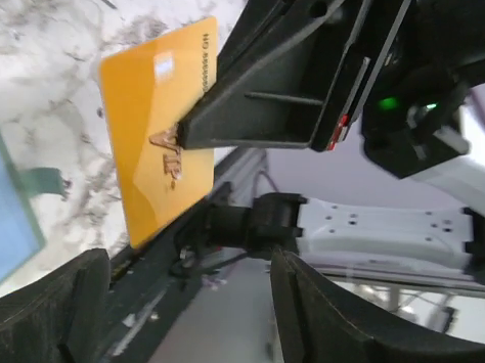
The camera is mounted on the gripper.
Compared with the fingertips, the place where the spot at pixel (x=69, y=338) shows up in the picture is lower.
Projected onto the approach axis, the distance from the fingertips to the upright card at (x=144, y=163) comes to 31 millimeters.
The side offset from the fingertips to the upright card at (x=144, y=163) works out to 17 millimeters left.
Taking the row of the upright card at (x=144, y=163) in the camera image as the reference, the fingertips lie below it.
